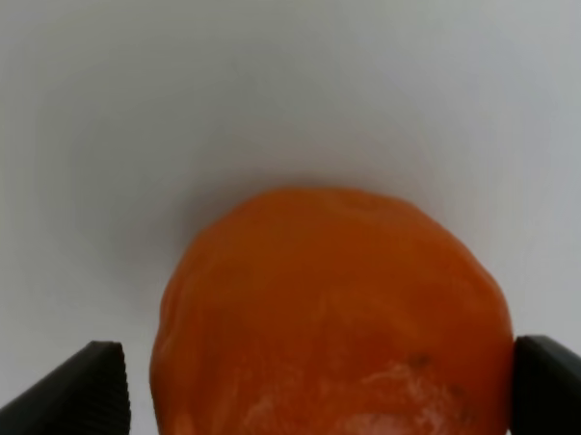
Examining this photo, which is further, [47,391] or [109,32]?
[109,32]

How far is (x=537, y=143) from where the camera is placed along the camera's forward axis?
0.481 ft

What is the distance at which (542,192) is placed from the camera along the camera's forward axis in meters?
0.152

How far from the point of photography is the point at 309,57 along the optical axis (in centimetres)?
13.6

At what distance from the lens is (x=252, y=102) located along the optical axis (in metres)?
0.140

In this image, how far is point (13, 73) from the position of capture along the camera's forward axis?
13.4 centimetres

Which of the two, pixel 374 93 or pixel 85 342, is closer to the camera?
pixel 374 93

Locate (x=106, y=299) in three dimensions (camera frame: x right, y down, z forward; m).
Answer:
(-0.050, 0.022, 0.159)

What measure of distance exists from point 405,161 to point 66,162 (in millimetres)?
83

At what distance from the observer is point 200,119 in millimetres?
141

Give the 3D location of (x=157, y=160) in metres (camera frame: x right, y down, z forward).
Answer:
(-0.033, -0.014, 0.144)

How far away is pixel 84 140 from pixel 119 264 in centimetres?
3.4

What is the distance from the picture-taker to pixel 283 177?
0.486 ft

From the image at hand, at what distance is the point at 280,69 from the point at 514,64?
0.180 ft

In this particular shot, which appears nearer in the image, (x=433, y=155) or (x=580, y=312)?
(x=433, y=155)

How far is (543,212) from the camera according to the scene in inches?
6.08

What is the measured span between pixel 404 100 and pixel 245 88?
0.125 ft
